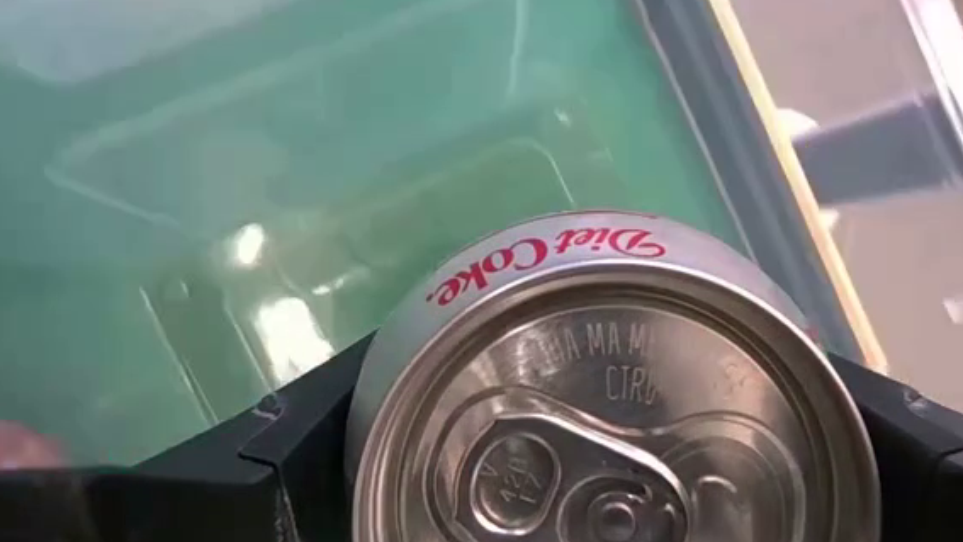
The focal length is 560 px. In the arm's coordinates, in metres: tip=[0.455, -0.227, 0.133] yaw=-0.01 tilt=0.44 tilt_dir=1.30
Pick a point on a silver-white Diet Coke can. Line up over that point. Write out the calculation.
Silver-white Diet Coke can: pixel (610, 434)
Where the gripper would land: (584, 356)
Error right in the picture ≈ -0.007 m, after correcting for the viewing angle (in raw pixels, the point is right of the landing spot)
Error up in the picture ≈ -0.003 m
Picture right, in the arm's axes = (cos(yaw), sin(yaw)) = (cos(-0.01), sin(-0.01)) = (1.000, -0.010)
Picture up, in the arm's axes = (-sin(yaw), cos(yaw)) = (0.010, 1.000)
Move = error right * picture right + error up * picture up = -0.007 * (1.000, -0.010) + (-0.003) * (0.010, 1.000) = (-0.007, -0.003) m
New position = tip + move = (0.455, -0.227) + (-0.007, -0.003) = (0.448, -0.230) m
Distance to move = sqrt((-0.007)^2 + (-0.003)^2) = 0.008 m
Lined up to begin with (within 0.02 m)? 0.008 < 0.02, so yes
